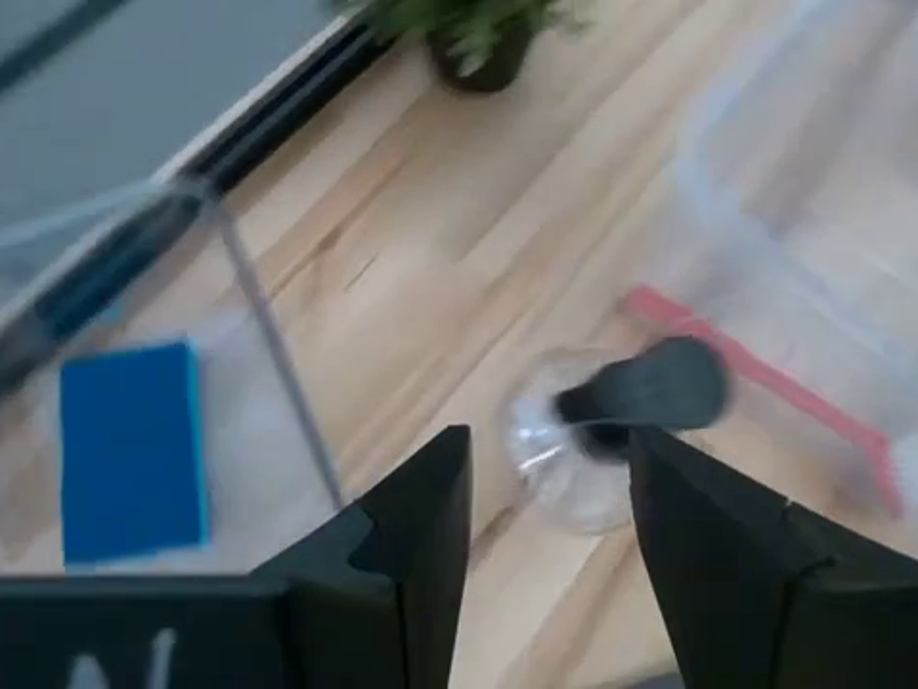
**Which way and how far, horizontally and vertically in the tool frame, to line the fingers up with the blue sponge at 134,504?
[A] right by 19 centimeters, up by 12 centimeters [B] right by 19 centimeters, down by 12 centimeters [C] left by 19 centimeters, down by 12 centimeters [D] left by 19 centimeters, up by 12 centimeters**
C

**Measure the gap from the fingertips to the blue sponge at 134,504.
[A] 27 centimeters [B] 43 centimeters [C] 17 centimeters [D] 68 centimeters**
A

